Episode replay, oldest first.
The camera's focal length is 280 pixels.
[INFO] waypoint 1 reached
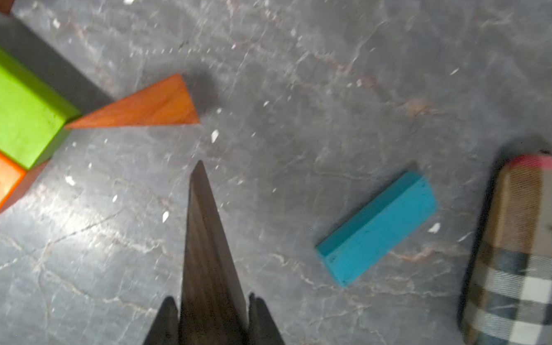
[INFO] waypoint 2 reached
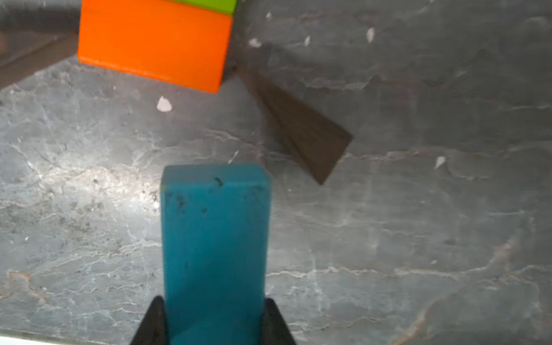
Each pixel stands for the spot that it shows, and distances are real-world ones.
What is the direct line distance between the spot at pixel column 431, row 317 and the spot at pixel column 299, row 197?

4.8 in.

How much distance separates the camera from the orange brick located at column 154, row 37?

4.0 in.

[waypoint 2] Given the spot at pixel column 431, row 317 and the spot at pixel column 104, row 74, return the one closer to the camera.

The spot at pixel column 104, row 74.

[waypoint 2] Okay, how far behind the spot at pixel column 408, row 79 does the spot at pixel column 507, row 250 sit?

1.9 in.

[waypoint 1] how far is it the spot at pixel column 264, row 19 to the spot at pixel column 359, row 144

4.1 in.

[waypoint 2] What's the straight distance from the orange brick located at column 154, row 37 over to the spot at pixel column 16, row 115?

3.6 in.

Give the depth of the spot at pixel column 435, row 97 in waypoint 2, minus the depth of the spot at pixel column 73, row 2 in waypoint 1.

1.9 in.

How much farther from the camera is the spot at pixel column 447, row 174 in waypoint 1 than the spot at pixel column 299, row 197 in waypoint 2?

3.2 in.

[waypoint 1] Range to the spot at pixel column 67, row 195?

5.5 in.

